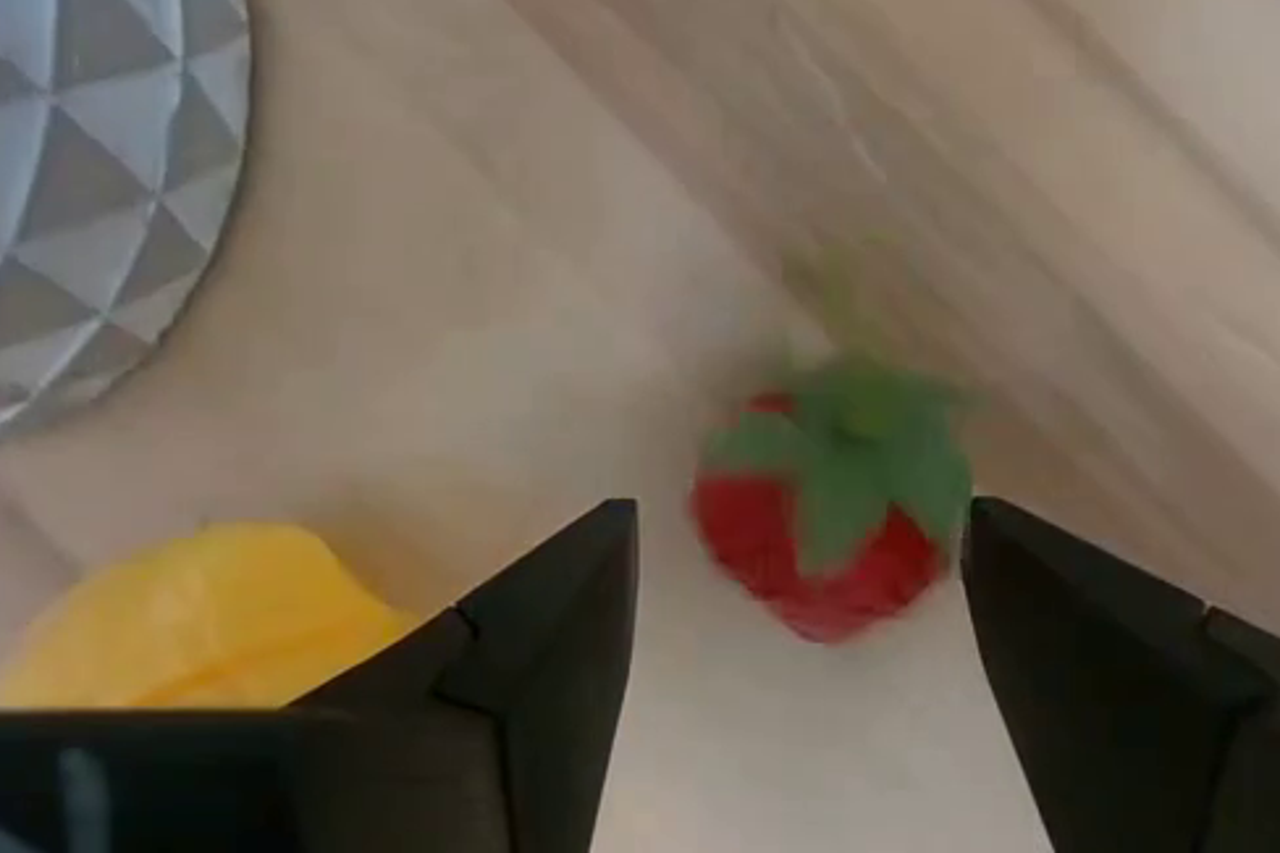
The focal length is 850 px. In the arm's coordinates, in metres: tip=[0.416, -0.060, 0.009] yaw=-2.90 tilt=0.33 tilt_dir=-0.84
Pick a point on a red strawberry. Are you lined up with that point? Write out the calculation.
Red strawberry: at (835, 481)
Spot straight below the gripper: (816, 529)
Offset right in the image ≈ 0.002 m
Offset up in the image ≈ 0.006 m
Image right, in the arm's axes = (cos(yaw), sin(yaw)) = (cos(-2.90), sin(-2.90)) = (-0.971, -0.239)
Image up, in the arm's axes = (-sin(yaw), cos(yaw)) = (0.239, -0.971)
Move = offset right × image right + offset up × image up = 0.002 × (-0.971, -0.239) + 0.006 × (0.239, -0.971) = (-0.001, -0.006) m
New position = tip + move = (0.416, -0.060) + (-0.001, -0.006) = (0.415, -0.066) m
Distance to move = √((-0.001)² + (-0.006)²) = 0.006 m
Lined up (within 0.02 m)? 0.006 < 0.02, so yes
